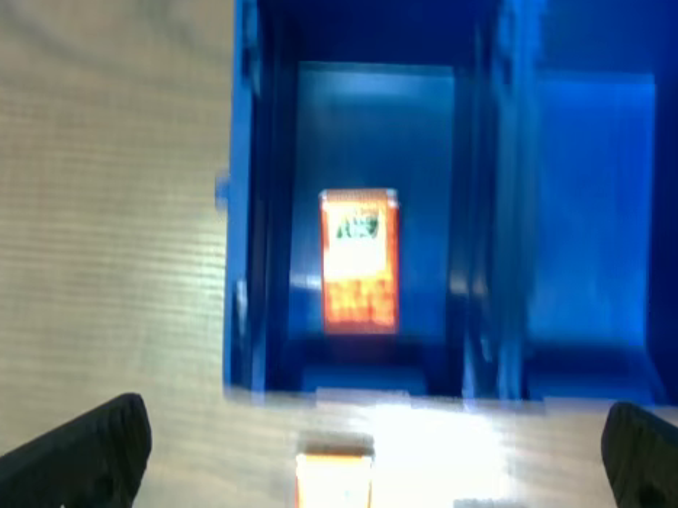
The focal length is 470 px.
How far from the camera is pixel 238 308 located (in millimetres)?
165

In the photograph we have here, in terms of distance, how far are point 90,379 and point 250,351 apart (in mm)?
123

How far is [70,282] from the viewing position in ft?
0.836

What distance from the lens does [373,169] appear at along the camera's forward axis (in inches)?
9.43

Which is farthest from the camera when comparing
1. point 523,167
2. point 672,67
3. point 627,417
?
point 672,67

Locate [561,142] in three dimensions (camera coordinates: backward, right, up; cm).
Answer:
(-23.4, 11.4, 5.7)

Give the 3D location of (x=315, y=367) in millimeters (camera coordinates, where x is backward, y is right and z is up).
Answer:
(-225, -11, -54)

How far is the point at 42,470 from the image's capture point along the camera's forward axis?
74mm

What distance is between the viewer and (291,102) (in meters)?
0.227

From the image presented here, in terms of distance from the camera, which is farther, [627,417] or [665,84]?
[665,84]

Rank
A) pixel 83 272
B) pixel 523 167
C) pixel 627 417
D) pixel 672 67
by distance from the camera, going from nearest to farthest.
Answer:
pixel 627 417 → pixel 523 167 → pixel 672 67 → pixel 83 272

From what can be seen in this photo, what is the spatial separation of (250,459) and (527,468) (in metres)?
0.144

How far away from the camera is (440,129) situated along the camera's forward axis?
0.237m

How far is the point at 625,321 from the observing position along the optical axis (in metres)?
0.231

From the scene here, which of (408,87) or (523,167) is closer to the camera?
(523,167)

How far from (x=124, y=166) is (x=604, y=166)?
0.249 m

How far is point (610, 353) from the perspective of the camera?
0.228 m

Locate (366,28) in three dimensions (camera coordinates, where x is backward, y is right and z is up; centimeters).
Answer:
(-19.7, 1.2, 9.5)

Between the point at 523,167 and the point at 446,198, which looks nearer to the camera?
the point at 523,167

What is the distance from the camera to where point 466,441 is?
23.9 cm

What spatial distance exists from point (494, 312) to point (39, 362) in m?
0.234

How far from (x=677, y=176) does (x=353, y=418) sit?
197 mm

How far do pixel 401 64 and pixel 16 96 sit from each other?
0.668ft
